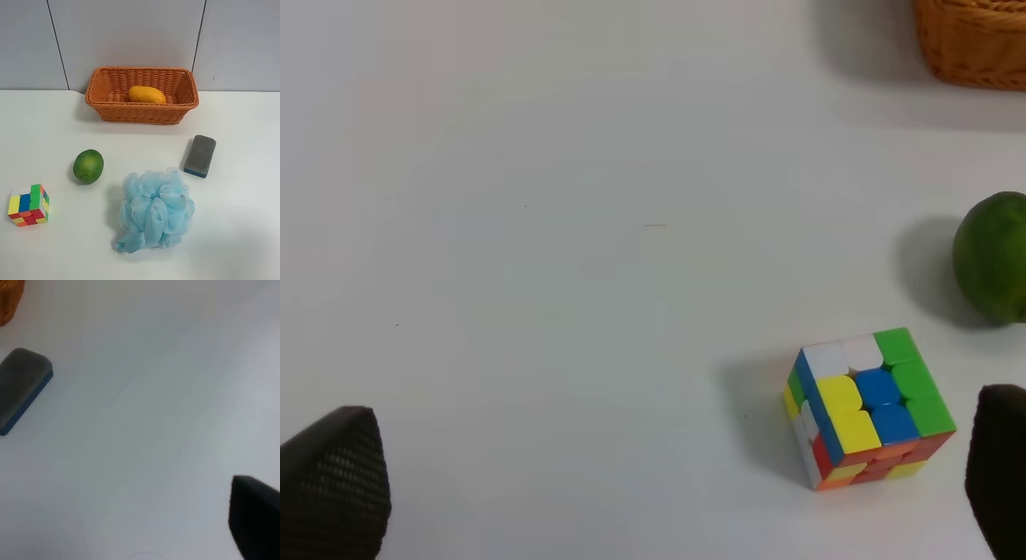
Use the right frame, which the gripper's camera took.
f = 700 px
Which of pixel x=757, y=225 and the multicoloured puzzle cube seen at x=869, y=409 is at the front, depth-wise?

the multicoloured puzzle cube seen at x=869, y=409

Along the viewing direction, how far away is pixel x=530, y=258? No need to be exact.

374 mm

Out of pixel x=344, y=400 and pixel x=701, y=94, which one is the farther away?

pixel x=701, y=94

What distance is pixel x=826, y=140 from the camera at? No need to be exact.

415 mm

